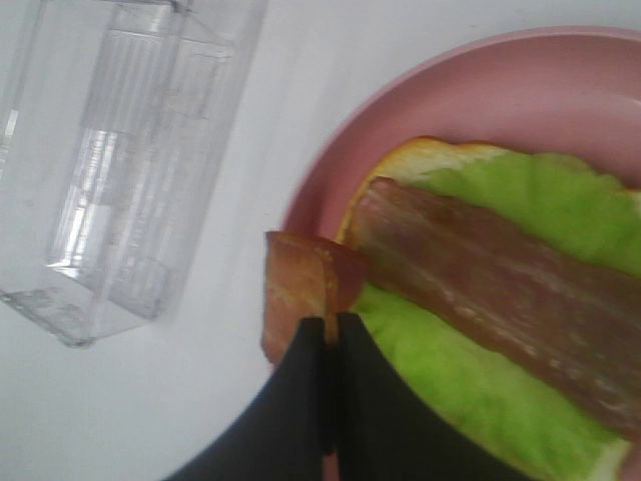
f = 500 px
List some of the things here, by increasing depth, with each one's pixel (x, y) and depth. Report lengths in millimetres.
green lettuce leaf: [586, 214], 171 mm
pink plate: [576, 90], 182 mm
bread slice: [413, 161], 202 mm
clear plastic container: [116, 117], 336 mm

